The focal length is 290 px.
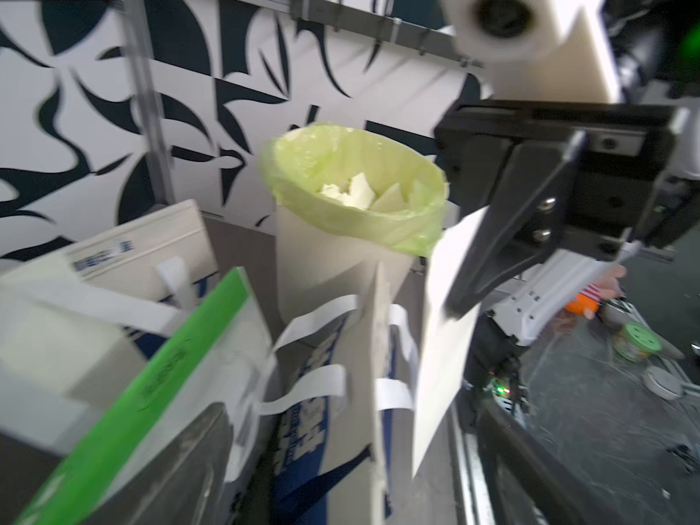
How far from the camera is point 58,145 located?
489mm

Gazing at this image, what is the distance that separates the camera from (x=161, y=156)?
27.78 inches

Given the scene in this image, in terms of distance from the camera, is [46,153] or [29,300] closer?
[29,300]

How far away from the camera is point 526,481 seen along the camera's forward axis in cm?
7.0

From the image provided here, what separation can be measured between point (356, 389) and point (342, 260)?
0.175 m

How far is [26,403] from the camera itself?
0.188 m

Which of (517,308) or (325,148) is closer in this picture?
(517,308)

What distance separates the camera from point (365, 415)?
0.730ft

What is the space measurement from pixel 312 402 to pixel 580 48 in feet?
1.088

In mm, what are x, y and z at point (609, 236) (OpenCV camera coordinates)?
(120, -12, 137)

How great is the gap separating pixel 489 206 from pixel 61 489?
0.249m

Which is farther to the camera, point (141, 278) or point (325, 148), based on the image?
point (325, 148)

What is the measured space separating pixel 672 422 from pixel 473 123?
2.587 feet

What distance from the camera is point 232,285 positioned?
27.3cm

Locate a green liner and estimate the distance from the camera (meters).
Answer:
[357, 221], 0.343 meters

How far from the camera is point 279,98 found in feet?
2.000

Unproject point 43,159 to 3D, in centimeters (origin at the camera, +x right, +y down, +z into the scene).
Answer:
(-50.4, -15.9, 47.1)

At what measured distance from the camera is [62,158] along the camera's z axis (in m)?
0.502
